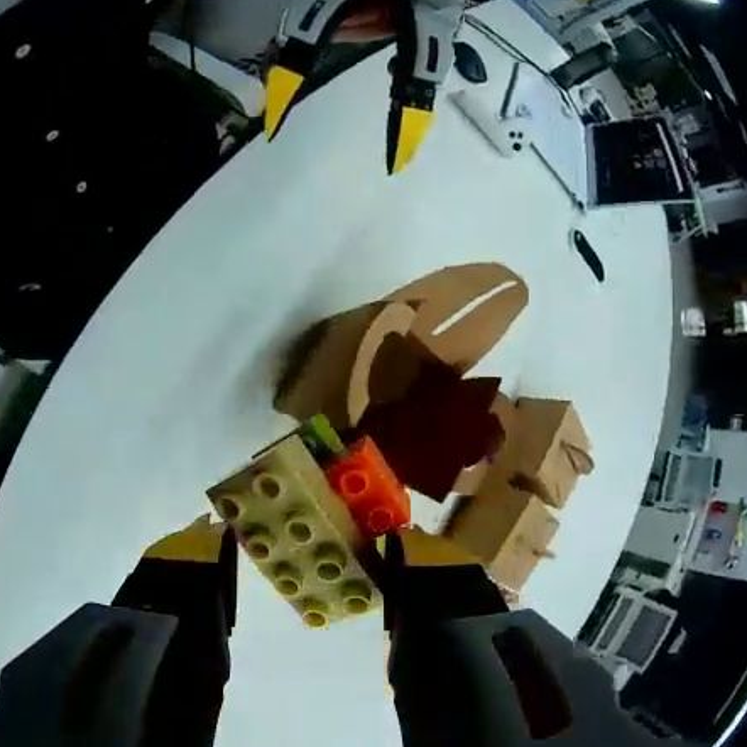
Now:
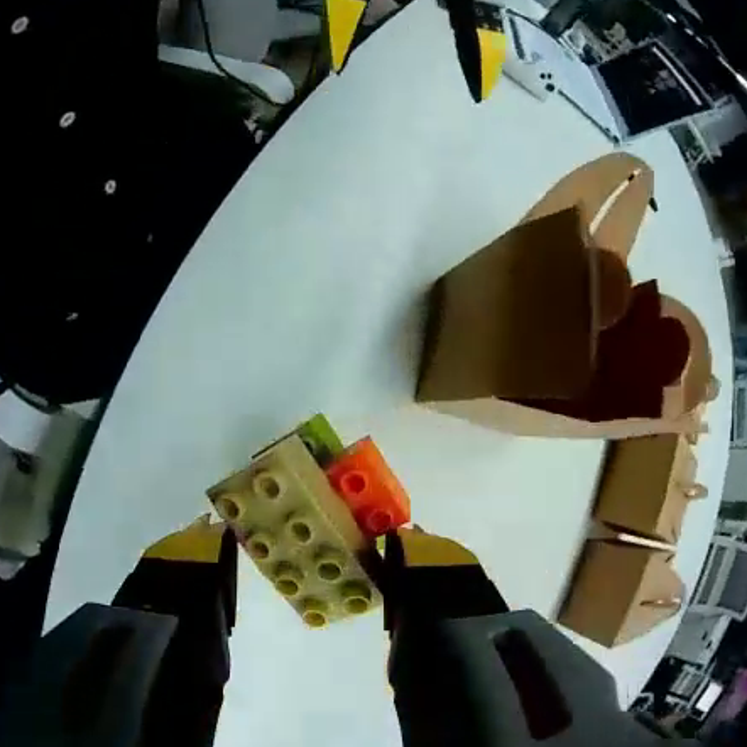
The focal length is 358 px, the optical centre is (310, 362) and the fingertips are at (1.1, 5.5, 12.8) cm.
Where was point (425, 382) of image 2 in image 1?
[285, 401]
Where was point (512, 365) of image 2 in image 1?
[342, 410]
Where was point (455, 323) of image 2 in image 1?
[319, 364]
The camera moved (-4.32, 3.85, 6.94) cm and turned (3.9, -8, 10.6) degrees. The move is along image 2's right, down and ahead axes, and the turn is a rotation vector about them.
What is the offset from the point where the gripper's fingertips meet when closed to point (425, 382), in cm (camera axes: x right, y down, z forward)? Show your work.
In image 1: (285, 401)
Lens distortion: small
Corrected for the turn = (285, 401) rotated by (-3.9, 8, -10.6) degrees = (345, 425)
Disparity in x = 345 - 425 = -80 px
Pixels from centre = 345 - 310 = 35 px
Depth = (focal length · move right - pixels from centre · move ahead) / disparity = (358 · (-4.32) - 35 · 6.94) / (-80) = (-1546.56 - 242.9) / (-80) = -1789.46 / (-80) = 22.4 cm
Right of the camera ≈ 7.4 cm
Down from the camera ≈ 1.3 cm
Offset = (right, down, depth) - fingertips = (7.4, 1.3, 22.4) - (1.1, 5.5, 12.8) = (6.3, -4.2, 9.6) cm
Would the fingertips close on that exact spot? no
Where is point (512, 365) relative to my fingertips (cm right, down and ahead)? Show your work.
In image 1: (342, 410)
Lens distortion: too large to triangulate
Estimated depth ≈ 14.5 cm
Right of the camera ≈ 9.3 cm
Down from the camera ≈ 0.2 cm
Offset = (right, down, depth) - fingertips = (9.3, 0.2, 14.5) - (1.1, 5.5, 12.8) = (8.2, -5.3, 1.7) cm
Would the fingertips close on that exact spot? no
